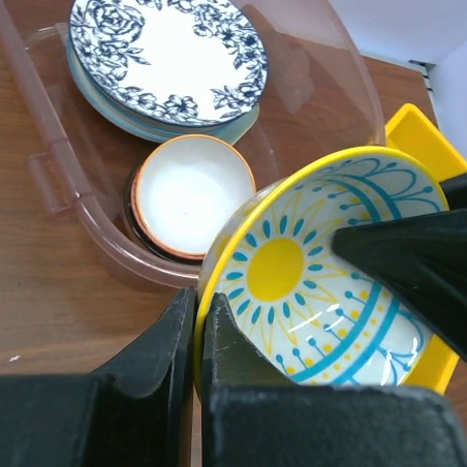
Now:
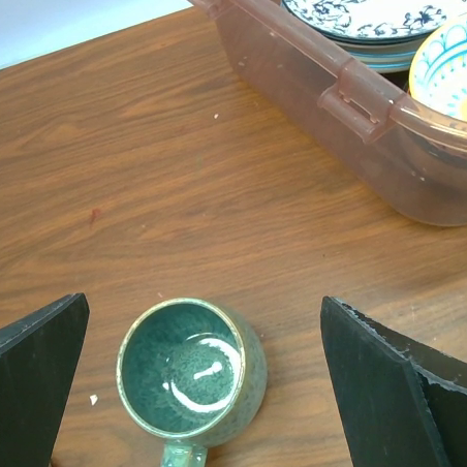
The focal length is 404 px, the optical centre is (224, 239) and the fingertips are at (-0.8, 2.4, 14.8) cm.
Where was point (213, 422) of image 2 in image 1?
out of view
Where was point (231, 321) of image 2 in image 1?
out of view
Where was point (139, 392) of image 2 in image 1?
out of view
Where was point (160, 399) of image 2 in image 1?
out of view
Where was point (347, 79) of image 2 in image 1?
[54, 154]
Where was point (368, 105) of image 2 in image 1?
[63, 185]
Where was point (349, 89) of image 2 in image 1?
[54, 163]
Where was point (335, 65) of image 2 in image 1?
[47, 137]
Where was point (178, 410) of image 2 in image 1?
out of view
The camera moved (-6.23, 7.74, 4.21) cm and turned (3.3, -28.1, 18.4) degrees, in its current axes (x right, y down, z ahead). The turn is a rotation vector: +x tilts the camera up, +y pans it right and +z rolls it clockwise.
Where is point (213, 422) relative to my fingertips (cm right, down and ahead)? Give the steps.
In image 1: out of view, so can't triangulate
Depth ≈ 25.1 cm
Right of the camera = (x - centre x) * depth / focal length = (213 - 224) * 25.1 / 404 = -0.7 cm
Down from the camera = (y - centre y) * depth / focal length = (422 - 239) * 25.1 / 404 = 11.4 cm
From the fingertips = (right, down, depth) - fingertips = (-0.7, 11.4, 25.1) - (-0.8, 2.4, 14.8) = (0.1, 9.0, 10.3) cm
Between the fingers? no
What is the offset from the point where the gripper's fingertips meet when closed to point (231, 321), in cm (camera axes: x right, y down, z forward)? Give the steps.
In image 1: out of view, so can't triangulate
Depth ≈ 27.4 cm
Right of the camera = (x - centre x) * depth / focal length = (231 - 224) * 27.4 / 404 = 0.5 cm
Down from the camera = (y - centre y) * depth / focal length = (321 - 239) * 27.4 / 404 = 5.6 cm
From the fingertips = (right, down, depth) - fingertips = (0.5, 5.6, 27.4) - (-0.8, 2.4, 14.8) = (1.3, 3.2, 12.6) cm
Between the fingers? no
